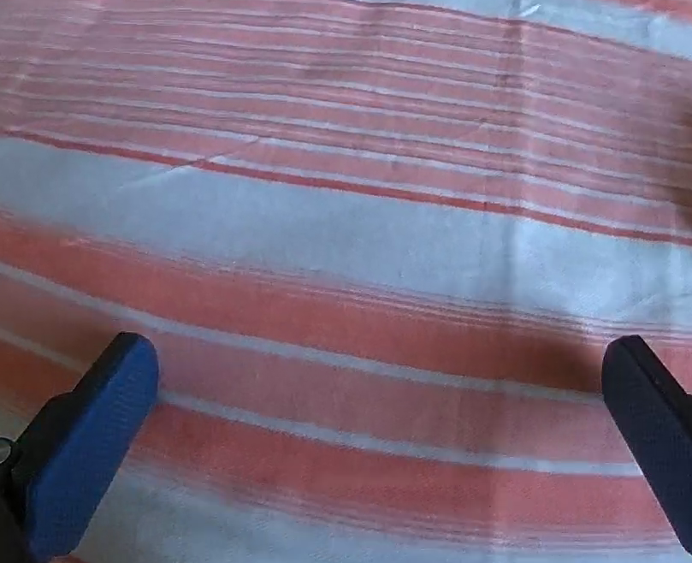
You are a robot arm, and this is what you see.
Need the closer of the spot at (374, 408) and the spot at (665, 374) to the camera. spot at (665, 374)
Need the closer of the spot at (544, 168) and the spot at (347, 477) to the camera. spot at (347, 477)
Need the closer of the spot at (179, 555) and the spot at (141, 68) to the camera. spot at (179, 555)
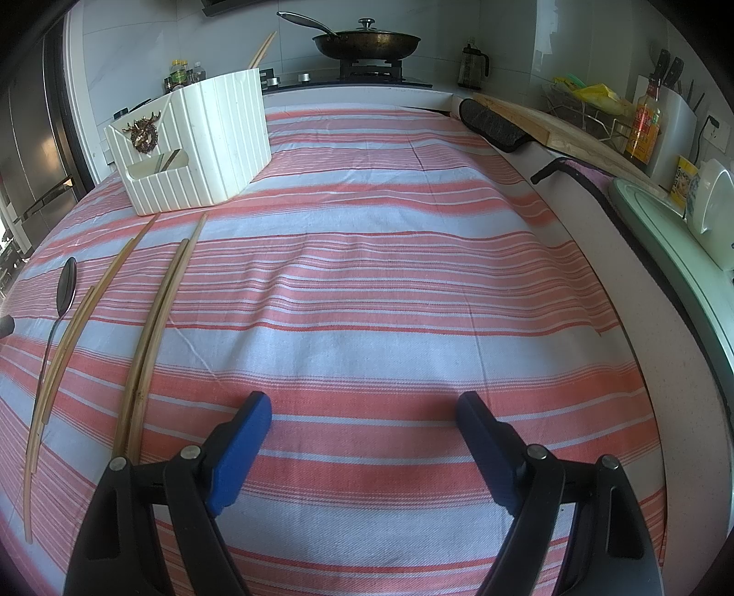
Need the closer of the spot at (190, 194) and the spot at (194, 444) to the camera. spot at (194, 444)
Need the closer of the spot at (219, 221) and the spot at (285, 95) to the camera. spot at (219, 221)
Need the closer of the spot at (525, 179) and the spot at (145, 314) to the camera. spot at (145, 314)
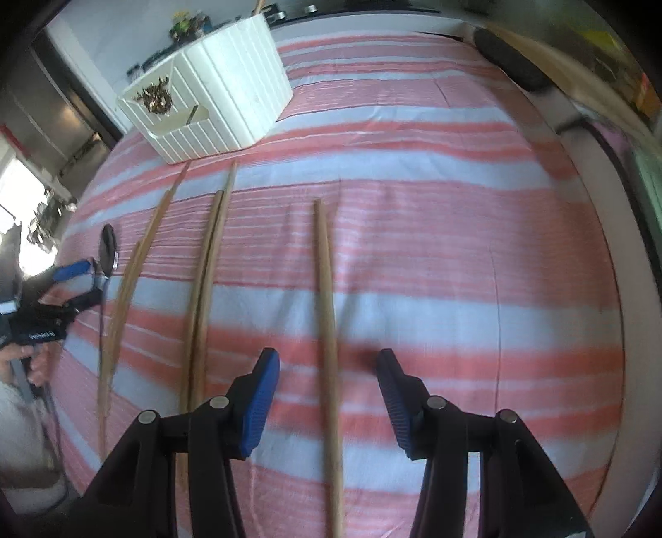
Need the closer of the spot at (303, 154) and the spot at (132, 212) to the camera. spot at (303, 154)
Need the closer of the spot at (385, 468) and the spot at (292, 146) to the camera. spot at (385, 468)
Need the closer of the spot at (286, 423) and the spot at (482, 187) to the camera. spot at (286, 423)
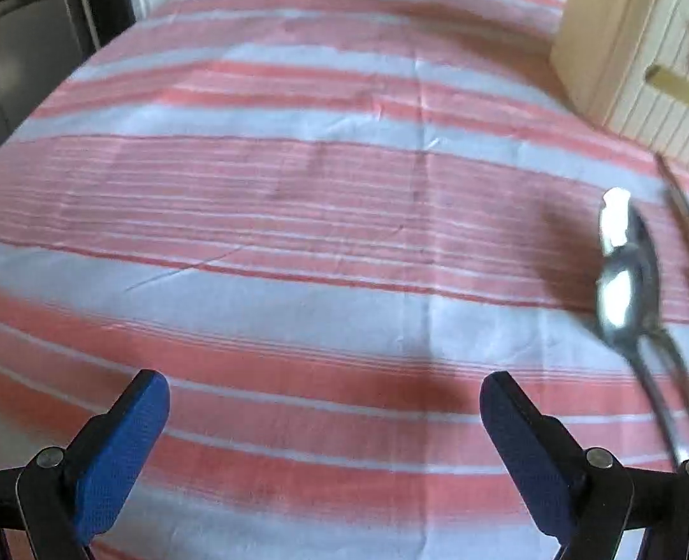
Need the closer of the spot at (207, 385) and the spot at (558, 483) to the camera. spot at (558, 483)
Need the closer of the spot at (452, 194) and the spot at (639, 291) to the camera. spot at (639, 291)
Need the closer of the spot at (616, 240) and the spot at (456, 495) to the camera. spot at (456, 495)
